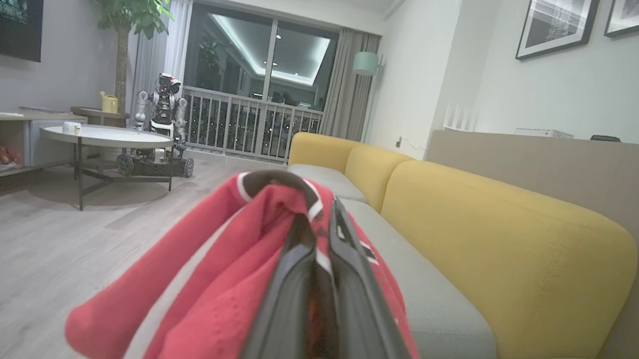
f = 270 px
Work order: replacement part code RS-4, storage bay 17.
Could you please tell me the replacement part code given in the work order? The replacement part code is RS-4.
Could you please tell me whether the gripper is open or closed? The gripper looks closed, with its jaws pinching the red fabric.
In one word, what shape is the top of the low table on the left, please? Round
From the camera's point of view, is the pale wooden floor at (x=46, y=251) more than 0.89 m away? Yes or no? Yes.
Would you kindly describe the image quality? Slightly hazy, with low contrast.
